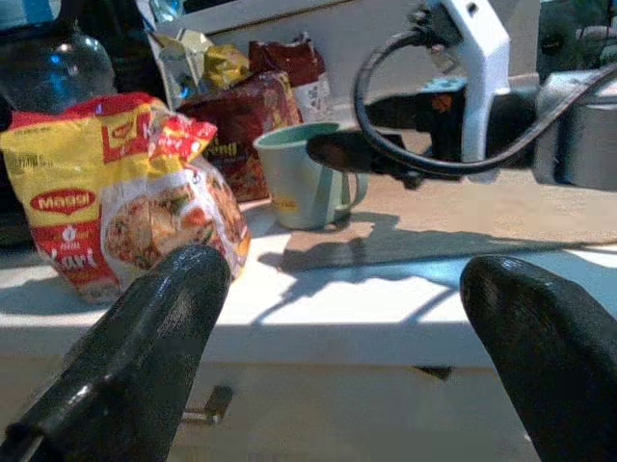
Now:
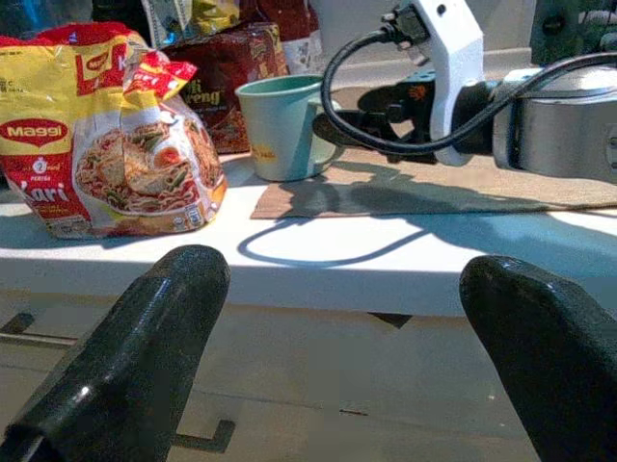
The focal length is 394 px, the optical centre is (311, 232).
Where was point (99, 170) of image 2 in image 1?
[127, 235]
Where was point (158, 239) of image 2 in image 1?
hidden
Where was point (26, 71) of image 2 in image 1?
[55, 145]
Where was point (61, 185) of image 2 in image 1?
[90, 251]
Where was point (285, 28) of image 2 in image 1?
[294, 74]
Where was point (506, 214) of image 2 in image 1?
[539, 252]
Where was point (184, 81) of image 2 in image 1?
[206, 141]
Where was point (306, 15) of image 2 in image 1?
[313, 61]
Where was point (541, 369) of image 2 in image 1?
on the gripper
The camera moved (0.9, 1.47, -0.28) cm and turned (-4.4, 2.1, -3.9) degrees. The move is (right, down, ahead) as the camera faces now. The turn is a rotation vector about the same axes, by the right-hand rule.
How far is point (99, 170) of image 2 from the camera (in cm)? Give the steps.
Match in image 1: (127, 235)
Lens distortion: small
Without the rotation = (127, 235) rotated by (4.4, -2.1, 3.9) degrees = (110, 191)
Parallax in y = 191 − 170 = 21 px
Pixels from centre = 191 − 232 = -41 px
Depth = (focal length × move down − pixels from centre × move ahead) ÷ parallax = (394 × 1.47 − (-41) × (-0.28)) ÷ 21 = (579.18 − 11.48) ÷ 21 = 567.7 ÷ 21 = 27.0 cm
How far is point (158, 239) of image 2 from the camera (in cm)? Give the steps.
Match in image 1: hidden, so can't triangulate
Estimated depth ≈ 29.1 cm
